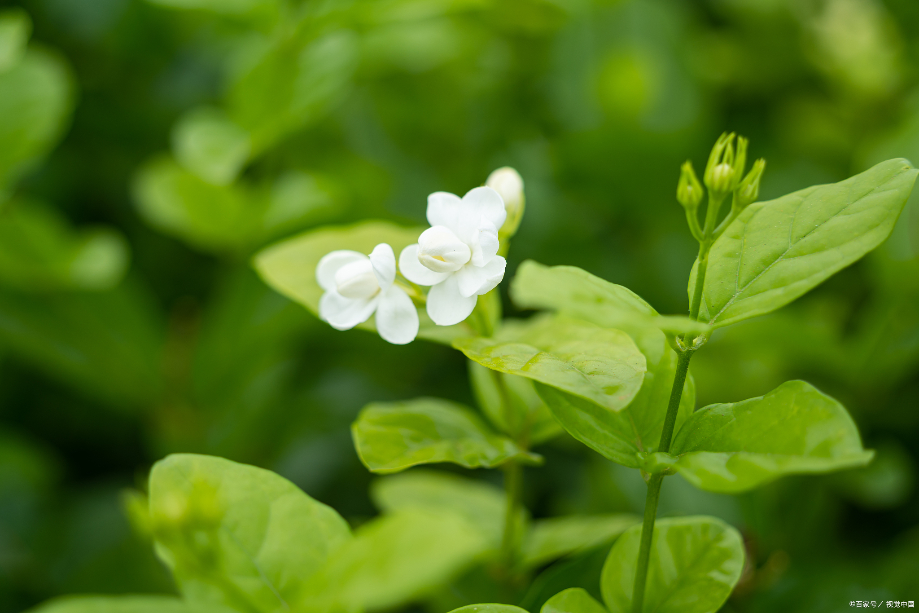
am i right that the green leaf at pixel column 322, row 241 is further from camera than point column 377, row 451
yep
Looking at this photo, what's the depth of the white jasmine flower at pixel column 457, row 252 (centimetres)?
about 18.8 cm
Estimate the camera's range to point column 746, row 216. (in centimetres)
about 18.3 cm
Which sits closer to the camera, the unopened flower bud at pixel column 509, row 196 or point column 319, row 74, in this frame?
the unopened flower bud at pixel column 509, row 196
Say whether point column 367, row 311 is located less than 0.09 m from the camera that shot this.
nope
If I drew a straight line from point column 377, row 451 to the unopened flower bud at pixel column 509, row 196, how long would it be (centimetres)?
about 6.2 cm
